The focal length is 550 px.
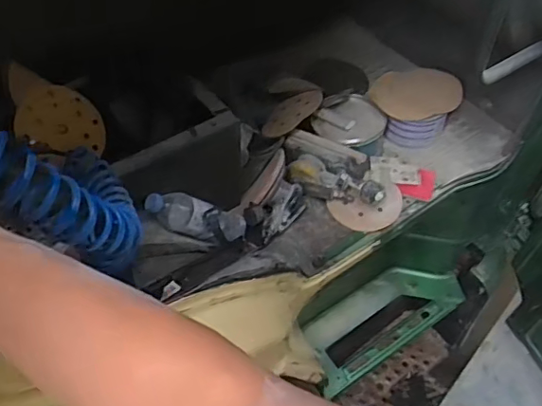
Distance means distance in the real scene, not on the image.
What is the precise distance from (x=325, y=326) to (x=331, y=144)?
0.47m

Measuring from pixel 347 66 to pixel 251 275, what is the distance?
66.6 centimetres

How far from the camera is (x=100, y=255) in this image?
1.896ft

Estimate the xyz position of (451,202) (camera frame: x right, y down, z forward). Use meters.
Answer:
(0.390, -0.001, 1.187)

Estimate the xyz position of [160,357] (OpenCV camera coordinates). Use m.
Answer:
(-0.063, 0.088, 0.314)

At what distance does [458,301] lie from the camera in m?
1.43

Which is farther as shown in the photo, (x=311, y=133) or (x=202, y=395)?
(x=311, y=133)

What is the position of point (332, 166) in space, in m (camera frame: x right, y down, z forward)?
(0.117, -0.070, 1.052)

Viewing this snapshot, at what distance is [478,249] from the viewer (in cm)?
135.3

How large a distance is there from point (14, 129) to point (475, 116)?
34.82 inches

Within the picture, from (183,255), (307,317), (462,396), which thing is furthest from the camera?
(462,396)

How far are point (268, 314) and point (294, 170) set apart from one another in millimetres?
322

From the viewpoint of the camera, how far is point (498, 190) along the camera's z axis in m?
1.14

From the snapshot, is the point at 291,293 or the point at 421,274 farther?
the point at 421,274

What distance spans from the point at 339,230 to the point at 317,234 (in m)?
0.04

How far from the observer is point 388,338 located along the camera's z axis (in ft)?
4.65

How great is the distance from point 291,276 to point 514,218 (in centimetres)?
62.1

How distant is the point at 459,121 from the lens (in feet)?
3.75

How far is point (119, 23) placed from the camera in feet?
3.40

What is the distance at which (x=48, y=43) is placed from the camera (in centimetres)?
102.4

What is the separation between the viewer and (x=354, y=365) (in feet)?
4.48

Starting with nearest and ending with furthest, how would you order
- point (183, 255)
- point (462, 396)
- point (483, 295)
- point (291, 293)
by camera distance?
point (183, 255)
point (291, 293)
point (483, 295)
point (462, 396)

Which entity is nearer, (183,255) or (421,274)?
(183,255)
